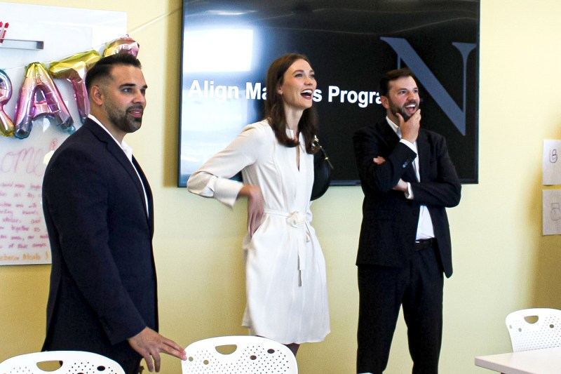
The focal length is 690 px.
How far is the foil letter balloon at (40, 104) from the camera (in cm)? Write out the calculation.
Endpoints: (29, 64), (28, 135)
Real size: about 34.6 cm
Size in pixels = sqrt((29 - 28)^2 + (135 - 64)^2) = 71 px
Distance = focal length * real size / size in pixels = 690 * 34.6 / 71 = 336.3 cm
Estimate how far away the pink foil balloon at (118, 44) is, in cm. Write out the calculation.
Endpoints: (104, 48), (139, 48)
Real size: about 17.7 cm
Size in pixels = 139 - 104 = 35 px
Distance = focal length * real size / size in pixels = 690 * 17.7 / 35 = 348.9 cm
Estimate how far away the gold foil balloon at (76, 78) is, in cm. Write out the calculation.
Endpoints: (82, 52), (82, 122)
Real size: about 34.7 cm
Size in pixels = 122 - 52 = 70 px
Distance = focal length * real size / size in pixels = 690 * 34.7 / 70 = 342.0 cm
